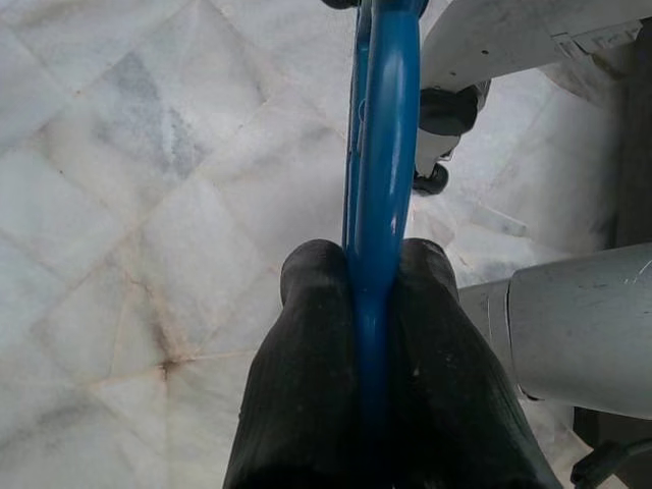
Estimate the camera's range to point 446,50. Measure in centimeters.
35.7 cm
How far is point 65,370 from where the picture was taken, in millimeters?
727 mm
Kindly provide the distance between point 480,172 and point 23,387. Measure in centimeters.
95.0 cm
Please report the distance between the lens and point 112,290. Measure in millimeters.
741 mm
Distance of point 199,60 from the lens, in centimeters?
78.6 cm
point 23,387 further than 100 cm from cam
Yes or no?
no
